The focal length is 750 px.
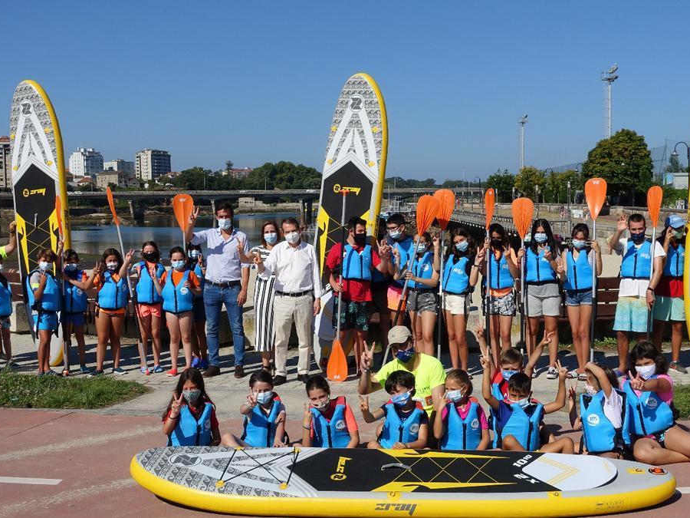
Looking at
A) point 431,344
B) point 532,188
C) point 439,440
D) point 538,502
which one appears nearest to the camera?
point 538,502

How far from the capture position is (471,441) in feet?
18.5

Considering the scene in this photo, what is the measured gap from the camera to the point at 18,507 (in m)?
5.09

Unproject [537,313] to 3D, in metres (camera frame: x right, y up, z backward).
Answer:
(2.19, -0.62, -8.51)

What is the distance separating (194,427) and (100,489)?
788 millimetres

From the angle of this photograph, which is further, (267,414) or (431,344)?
(431,344)

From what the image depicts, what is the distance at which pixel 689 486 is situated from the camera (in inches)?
207

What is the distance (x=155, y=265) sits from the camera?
9.04m

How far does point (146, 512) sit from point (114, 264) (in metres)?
4.65

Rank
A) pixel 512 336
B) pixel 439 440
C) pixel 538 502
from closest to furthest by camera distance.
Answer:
pixel 538 502, pixel 439 440, pixel 512 336

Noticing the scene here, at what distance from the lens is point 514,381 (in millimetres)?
5692

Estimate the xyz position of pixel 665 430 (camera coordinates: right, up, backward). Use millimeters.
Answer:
(2522, -1350, -5845)

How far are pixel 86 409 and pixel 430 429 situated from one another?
12.2 ft

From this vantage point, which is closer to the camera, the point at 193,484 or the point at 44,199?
the point at 193,484

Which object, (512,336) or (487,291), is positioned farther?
(512,336)

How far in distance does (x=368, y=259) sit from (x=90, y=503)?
424 cm

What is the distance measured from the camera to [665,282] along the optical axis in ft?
28.9

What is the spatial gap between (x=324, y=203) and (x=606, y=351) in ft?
14.1

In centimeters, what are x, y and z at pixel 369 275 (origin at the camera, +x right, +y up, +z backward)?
(28, -19, -855)

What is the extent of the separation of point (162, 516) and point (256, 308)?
4.03 meters

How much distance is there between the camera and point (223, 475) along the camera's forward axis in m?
5.12

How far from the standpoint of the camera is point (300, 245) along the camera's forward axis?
8.61m

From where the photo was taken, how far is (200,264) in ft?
30.6
